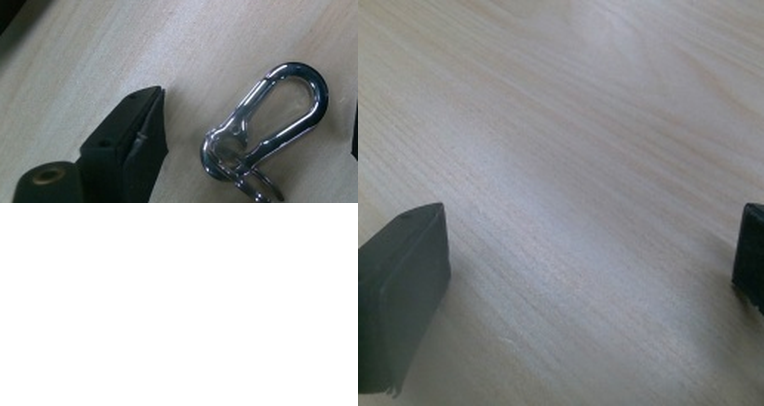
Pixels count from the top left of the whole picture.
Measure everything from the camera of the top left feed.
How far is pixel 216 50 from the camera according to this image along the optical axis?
0.110 metres

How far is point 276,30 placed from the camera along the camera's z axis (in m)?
0.107

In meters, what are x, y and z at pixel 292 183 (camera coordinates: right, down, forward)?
(0.040, 0.029, 0.109)

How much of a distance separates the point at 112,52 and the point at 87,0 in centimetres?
2.0

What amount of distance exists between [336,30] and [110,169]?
8.7cm

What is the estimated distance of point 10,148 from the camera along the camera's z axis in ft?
0.394

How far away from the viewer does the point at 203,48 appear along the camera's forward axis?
0.363 feet

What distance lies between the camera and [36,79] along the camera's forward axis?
118mm

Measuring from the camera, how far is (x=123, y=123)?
0.076 metres

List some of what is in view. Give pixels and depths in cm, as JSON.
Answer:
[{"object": "shiny metal carabiner", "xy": [268, 129], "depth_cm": 10.9}]

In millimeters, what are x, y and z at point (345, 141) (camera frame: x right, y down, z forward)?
(58, 14, 106)

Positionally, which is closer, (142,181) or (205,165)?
(142,181)

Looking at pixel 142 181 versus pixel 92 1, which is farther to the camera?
pixel 92 1

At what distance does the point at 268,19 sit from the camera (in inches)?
4.23

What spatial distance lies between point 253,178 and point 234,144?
0.014 meters

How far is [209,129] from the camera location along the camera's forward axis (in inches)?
4.40
